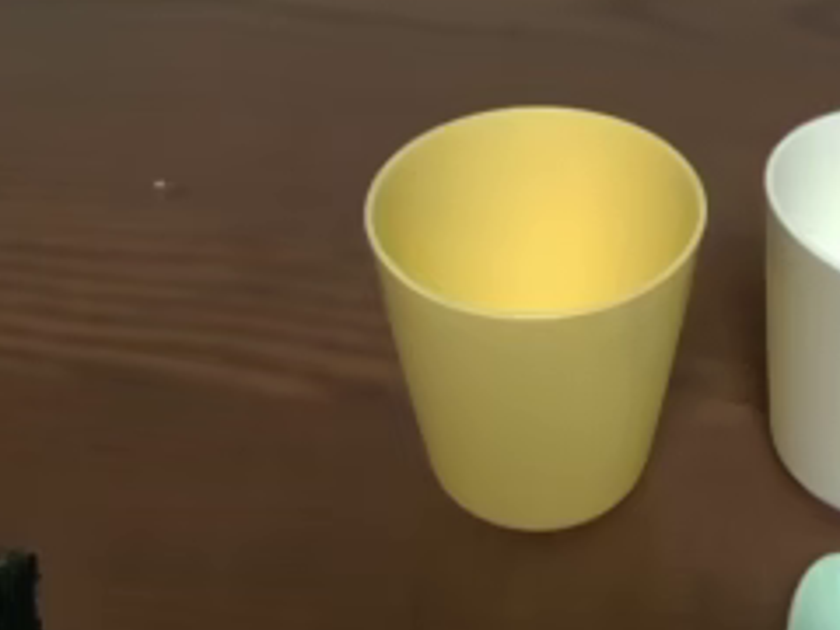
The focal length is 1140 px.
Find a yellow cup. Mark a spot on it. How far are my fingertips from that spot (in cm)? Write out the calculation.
Where the fingertips would meet: at (552, 600), depth ≈ 9.5 cm
Yellow cup: at (537, 201), depth ≈ 29.3 cm
Forward = object depth - fingertip depth = 29.3 - 9.5 = 19.8 cm
Right of the fingertips ≈ -0.6 cm
Down from the fingertips ≈ -3.3 cm
Distance = √(forward² + right² + down²) = √(19.8² + (-0.6)² + (-3.3)²) = 20.1 cm
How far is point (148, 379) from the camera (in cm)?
32.5
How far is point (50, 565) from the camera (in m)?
0.274
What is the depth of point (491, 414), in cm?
24.8
